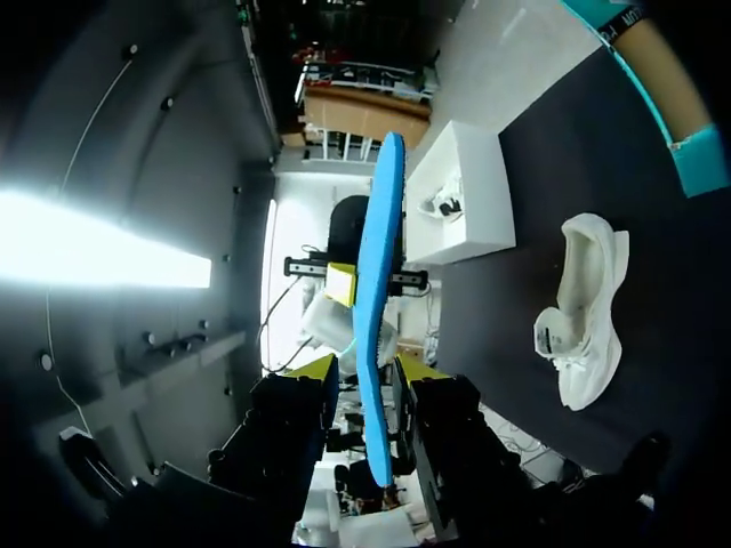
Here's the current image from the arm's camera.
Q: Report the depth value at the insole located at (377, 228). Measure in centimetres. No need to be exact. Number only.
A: 11
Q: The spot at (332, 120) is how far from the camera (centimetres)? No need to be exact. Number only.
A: 309
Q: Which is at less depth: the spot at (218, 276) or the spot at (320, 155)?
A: spot at (218, 276)
